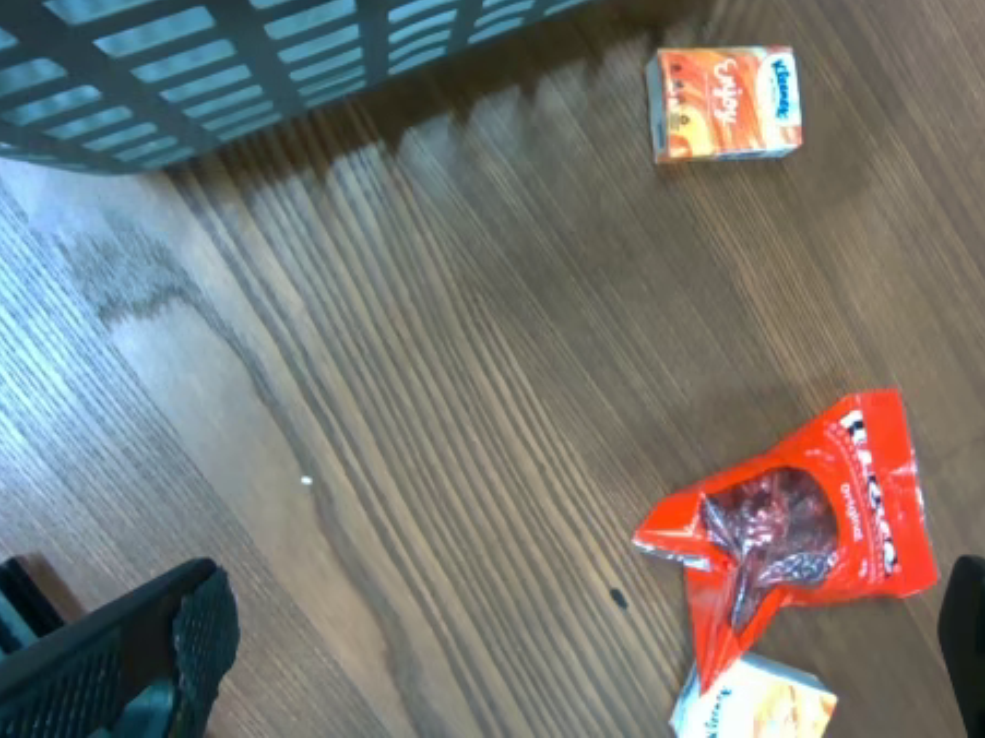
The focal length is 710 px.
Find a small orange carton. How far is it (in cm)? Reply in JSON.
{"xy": [726, 94], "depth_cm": 35.1}
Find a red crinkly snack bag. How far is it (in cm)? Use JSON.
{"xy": [793, 531], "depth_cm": 34.3}
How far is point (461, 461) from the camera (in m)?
0.352
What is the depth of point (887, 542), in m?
0.369
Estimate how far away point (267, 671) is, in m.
0.333
